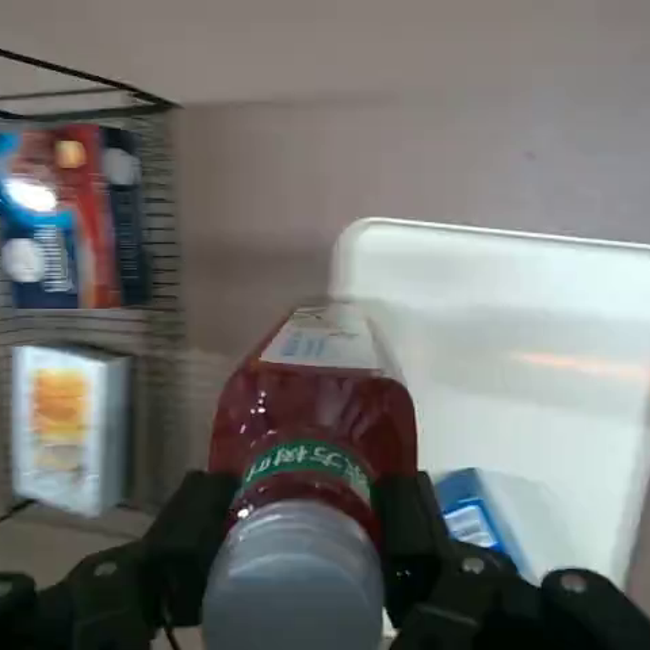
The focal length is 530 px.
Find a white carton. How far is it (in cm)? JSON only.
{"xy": [71, 428], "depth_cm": 49.6}
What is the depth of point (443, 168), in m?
0.415
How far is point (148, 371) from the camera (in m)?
0.519
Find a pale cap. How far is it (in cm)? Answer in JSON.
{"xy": [294, 582], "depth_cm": 9.6}
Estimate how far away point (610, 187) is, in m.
0.385
